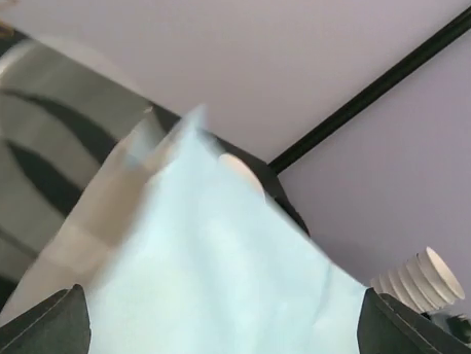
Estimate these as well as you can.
The sideways and vertical offset from the gripper's axis to the bag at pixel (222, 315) is 2 millimeters to the left and 124 millimeters down.
For the fingertips to be even with the bag, the arm must advance 123 millimeters.
